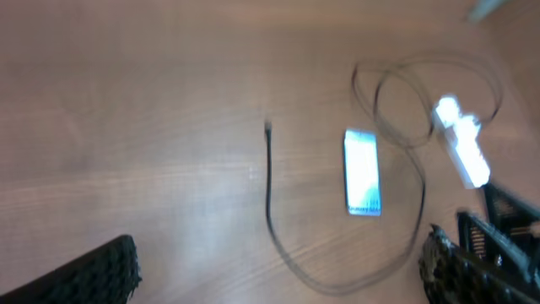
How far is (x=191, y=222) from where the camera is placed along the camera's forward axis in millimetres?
431

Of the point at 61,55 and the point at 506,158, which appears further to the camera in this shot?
the point at 506,158

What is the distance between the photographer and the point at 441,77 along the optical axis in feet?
2.418

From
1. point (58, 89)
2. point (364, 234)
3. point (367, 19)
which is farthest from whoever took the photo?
point (367, 19)

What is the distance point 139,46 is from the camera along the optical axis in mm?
497

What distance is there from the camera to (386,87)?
65.8 cm

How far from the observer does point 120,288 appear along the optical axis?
0.280 ft

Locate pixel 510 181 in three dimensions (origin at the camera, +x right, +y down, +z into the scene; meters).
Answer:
(0.612, 0.075, 0.693)

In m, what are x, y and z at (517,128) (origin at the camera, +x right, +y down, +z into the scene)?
(0.702, -0.068, 0.771)

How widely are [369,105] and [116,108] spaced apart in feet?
1.677

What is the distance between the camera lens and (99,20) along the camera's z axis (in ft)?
1.603

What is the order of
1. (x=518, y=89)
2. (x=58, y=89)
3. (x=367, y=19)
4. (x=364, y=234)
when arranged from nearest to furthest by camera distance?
1. (x=58, y=89)
2. (x=364, y=234)
3. (x=367, y=19)
4. (x=518, y=89)

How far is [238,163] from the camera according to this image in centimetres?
48.5

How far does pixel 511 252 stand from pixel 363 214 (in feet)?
0.768

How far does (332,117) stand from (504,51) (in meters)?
0.701

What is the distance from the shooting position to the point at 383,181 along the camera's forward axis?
0.570m

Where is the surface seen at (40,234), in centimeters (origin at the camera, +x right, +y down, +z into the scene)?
(-31.2, 11.1, 36.8)

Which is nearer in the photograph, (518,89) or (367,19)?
(367,19)

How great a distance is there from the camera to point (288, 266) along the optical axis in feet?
1.496

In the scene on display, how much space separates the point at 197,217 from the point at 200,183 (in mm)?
55

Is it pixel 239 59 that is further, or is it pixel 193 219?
pixel 239 59

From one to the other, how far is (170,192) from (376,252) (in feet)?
1.276
